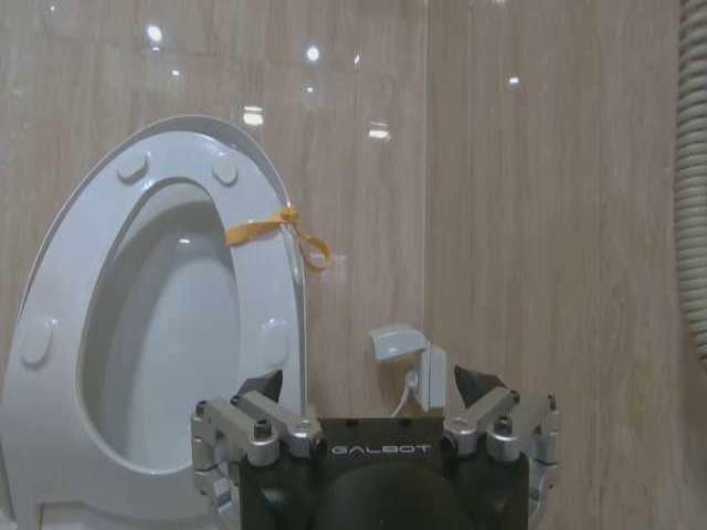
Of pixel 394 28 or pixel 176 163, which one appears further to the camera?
pixel 394 28

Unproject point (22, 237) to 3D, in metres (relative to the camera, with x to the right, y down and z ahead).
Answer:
(-0.736, -0.053, 0.781)

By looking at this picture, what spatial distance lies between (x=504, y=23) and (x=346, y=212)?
0.45 m

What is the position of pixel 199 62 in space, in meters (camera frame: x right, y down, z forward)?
(-0.382, -0.375, 0.860)

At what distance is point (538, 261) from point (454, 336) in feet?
0.99

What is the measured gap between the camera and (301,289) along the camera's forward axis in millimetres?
522

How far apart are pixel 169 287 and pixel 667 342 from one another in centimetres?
61.9

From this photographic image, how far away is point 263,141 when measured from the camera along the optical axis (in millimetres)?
872

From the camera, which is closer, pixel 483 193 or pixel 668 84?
pixel 668 84

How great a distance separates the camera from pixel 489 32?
63.4cm

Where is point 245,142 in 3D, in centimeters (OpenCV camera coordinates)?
(-18.9, -16.1, 60.3)

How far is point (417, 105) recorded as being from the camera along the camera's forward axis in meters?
0.93

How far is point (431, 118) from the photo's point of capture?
3.042 ft

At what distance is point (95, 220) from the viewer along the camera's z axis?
49.7 centimetres

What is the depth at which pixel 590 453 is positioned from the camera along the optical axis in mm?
389

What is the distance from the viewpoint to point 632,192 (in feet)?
1.12

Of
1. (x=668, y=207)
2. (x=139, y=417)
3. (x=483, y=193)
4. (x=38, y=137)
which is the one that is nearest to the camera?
(x=668, y=207)

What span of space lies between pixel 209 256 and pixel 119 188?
14.1 centimetres

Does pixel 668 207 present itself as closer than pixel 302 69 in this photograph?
Yes

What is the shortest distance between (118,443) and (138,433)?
0.03 m

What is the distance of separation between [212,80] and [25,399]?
63.0cm

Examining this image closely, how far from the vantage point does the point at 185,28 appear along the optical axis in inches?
33.71

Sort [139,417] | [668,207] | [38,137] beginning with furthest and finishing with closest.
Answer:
[38,137]
[139,417]
[668,207]
